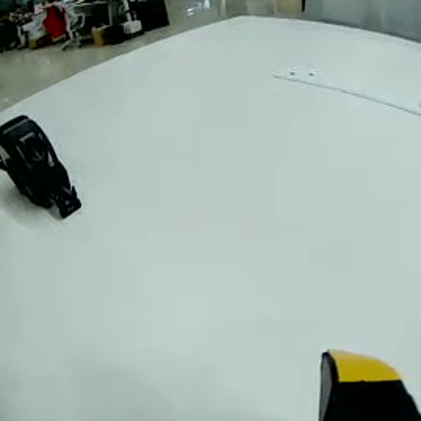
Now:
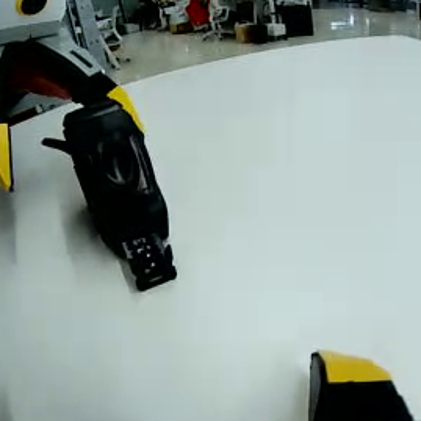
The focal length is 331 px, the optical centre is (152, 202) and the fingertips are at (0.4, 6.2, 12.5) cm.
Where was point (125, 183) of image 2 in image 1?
[43, 160]
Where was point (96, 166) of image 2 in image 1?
[22, 153]
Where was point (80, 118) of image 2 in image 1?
[8, 126]
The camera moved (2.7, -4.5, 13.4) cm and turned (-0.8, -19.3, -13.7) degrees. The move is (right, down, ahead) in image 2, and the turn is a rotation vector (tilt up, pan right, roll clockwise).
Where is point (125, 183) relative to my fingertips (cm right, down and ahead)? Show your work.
Match in image 1: (43, 160)
Lens distortion: too large to triangulate
Depth ≈ 18.8 cm
Right of the camera = (x - centre x) * depth / focal length = (125 - 152) * 18.8 / 331 = -1.5 cm
Down from the camera = (y - centre y) * depth / focal length = (183 - 202) * 18.8 / 331 = -1.1 cm
Offset = (right, down, depth) - fingertips = (-1.5, -1.1, 18.8) - (0.4, 6.2, 12.5) = (-1.9, -7.3, 6.3) cm
Between the fingers? no
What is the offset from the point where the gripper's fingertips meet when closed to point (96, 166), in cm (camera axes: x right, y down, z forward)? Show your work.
Match in image 1: (22, 153)
Lens distortion: too large to triangulate
Depth ≈ 19.1 cm
Right of the camera = (x - centre x) * depth / focal length = (96 - 152) * 19.1 / 331 = -3.2 cm
Down from the camera = (y - centre y) * depth / focal length = (166 - 202) * 19.1 / 331 = -2.1 cm
Offset = (right, down, depth) - fingertips = (-3.2, -2.1, 19.1) - (0.4, 6.2, 12.5) = (-3.6, -8.3, 6.6) cm
Between the fingers? no
